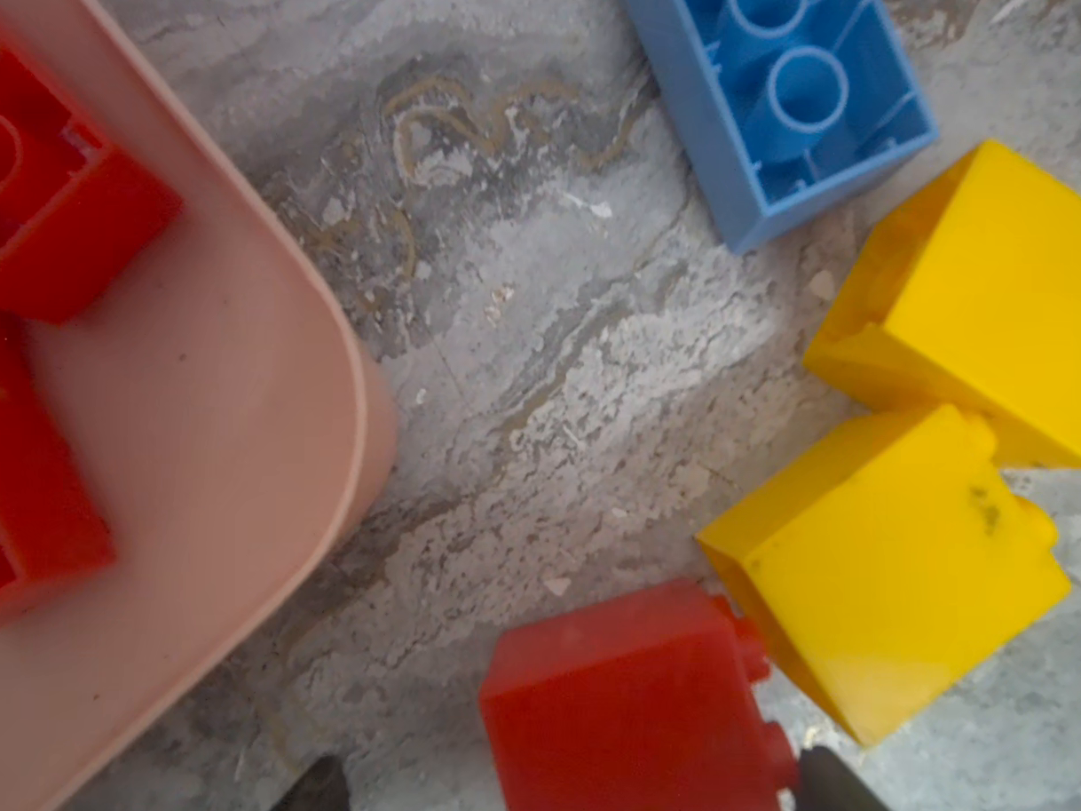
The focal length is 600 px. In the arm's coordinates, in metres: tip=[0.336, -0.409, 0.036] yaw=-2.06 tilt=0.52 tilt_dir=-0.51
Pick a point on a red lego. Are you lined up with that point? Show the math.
Red lego: pixel (644, 767)
Spot straight below the gripper: (566, 791)
Error right in the image ≈ 0.011 m
Error up in the image ≈ 0.007 m
Image right, in the arm's axes = (cos(yaw), sin(yaw)) = (cos(-2.06), sin(-2.06)) = (-0.470, -0.883)
Image up, in the arm's axes = (-sin(yaw), cos(yaw)) = (0.883, -0.470)
Move = error right × image right + error up × image up = 0.011 × (-0.470, -0.883) + 0.007 × (0.883, -0.470) = (0.001, -0.013) m
New position = tip + move = (0.336, -0.409) + (0.001, -0.013) = (0.337, -0.422) m
Distance to move = √(0.001² + (-0.013)²) = 0.013 m
Lined up (within 0.02 m)? 0.013 < 0.02, so yes
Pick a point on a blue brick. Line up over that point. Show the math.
Blue brick: pixel (762, 37)
Spot straight below the gripper: (566, 791)
Error right in the image ≈ 0.033 m
Error up in the image ≈ 0.113 m
Image right, in the arm's axes = (cos(yaw), sin(yaw)) = (cos(-2.06), sin(-2.06)) = (-0.470, -0.883)
Image up, in the arm's axes = (-sin(yaw), cos(yaw)) = (0.883, -0.470)
Move = error right × image right + error up × image up = 0.033 × (-0.470, -0.883) + 0.113 × (0.883, -0.470) = (0.084, -0.082) m
New position = tip + move = (0.336, -0.409) + (0.084, -0.082) = (0.420, -0.491) m
Distance to move = √(0.084² + (-0.082)²) = 0.117 m
Lined up to begin with (within 0.02 m)? 0.117 ≥ 0.02, so no
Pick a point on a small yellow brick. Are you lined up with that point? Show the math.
Small yellow brick: pixel (1011, 307)
Spot straight below the gripper: (566, 791)
Error right in the image ≈ 0.067 m
Error up in the image ≈ 0.068 m
Image right, in the arm's axes = (cos(yaw), sin(yaw)) = (cos(-2.06), sin(-2.06)) = (-0.470, -0.883)
Image up, in the arm's axes = (-sin(yaw), cos(yaw)) = (0.883, -0.470)
Move = error right × image right + error up × image up = 0.067 × (-0.470, -0.883) + 0.068 × (0.883, -0.470) = (0.029, -0.091) m
New position = tip + move = (0.336, -0.409) + (0.029, -0.091) = (0.365, -0.500) m
Distance to move = √(0.029² + (-0.091)²) = 0.096 m
Lined up (within 0.02 m)? 0.096 ≥ 0.02, so no
